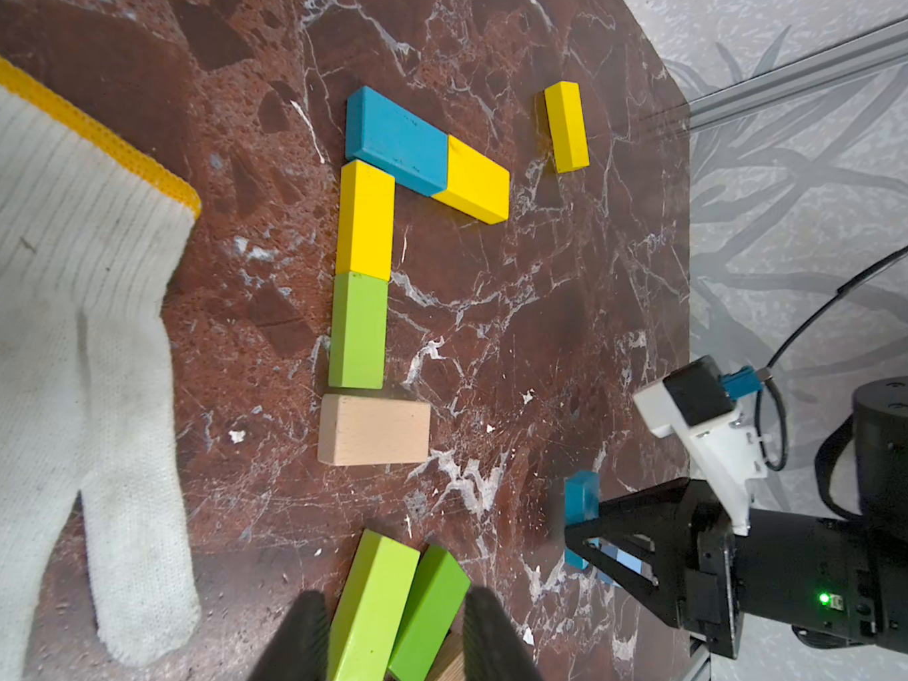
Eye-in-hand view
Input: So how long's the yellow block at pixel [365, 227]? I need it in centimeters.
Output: Around 5.0 centimeters
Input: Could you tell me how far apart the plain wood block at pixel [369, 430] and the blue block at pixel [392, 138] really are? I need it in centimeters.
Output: Around 13.4 centimeters
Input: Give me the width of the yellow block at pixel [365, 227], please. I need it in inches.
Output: Around 1.1 inches
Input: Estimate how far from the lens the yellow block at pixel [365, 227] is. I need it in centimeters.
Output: Around 21.2 centimeters
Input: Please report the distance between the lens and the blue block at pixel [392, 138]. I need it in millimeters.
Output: Around 222 millimeters
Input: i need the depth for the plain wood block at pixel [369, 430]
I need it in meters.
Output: Around 0.209 meters
